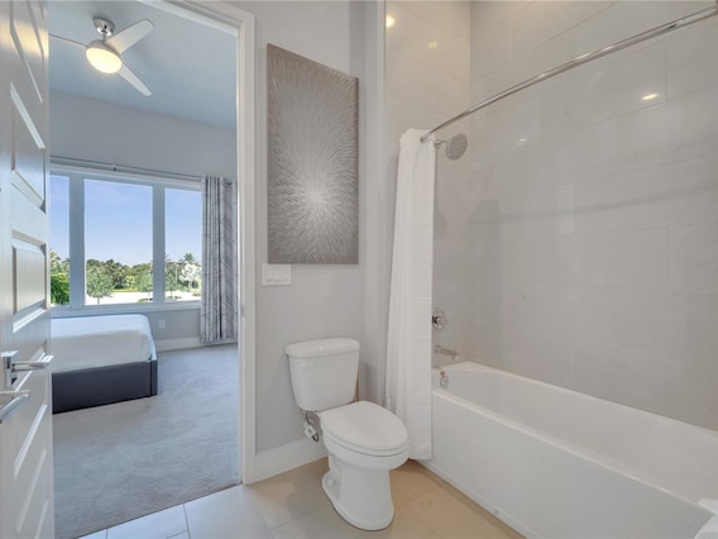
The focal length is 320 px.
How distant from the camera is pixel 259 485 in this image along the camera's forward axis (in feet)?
5.52

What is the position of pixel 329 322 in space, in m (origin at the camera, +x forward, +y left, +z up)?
(1.95, 0.18, -0.32)

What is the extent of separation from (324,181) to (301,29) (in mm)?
856

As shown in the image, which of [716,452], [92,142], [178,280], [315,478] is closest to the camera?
[716,452]

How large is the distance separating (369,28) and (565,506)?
262 centimetres

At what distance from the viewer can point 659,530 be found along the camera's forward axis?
1016 millimetres

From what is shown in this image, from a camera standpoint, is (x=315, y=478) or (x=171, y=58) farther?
(x=171, y=58)

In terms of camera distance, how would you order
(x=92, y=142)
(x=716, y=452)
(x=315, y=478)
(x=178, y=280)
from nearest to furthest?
1. (x=716, y=452)
2. (x=315, y=478)
3. (x=92, y=142)
4. (x=178, y=280)

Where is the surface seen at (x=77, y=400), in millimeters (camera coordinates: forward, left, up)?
(2468, 2145, -998)

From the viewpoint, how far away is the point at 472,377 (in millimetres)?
2105

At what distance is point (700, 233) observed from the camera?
140 cm

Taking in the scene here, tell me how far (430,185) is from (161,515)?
82.6 inches

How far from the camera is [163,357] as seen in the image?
3951 mm

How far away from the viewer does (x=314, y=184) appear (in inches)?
73.4

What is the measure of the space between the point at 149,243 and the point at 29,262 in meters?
4.03

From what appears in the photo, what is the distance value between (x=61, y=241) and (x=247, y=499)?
3.91 meters

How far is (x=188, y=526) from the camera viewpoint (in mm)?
1399

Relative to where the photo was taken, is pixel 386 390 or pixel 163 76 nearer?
pixel 386 390

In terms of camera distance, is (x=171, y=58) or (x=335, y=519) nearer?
(x=335, y=519)

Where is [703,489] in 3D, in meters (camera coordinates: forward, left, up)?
(1.11, -1.18, -0.75)

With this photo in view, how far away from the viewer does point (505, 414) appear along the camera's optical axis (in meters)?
1.99

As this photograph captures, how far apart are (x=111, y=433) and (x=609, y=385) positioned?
3.02 meters

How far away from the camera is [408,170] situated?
186 centimetres
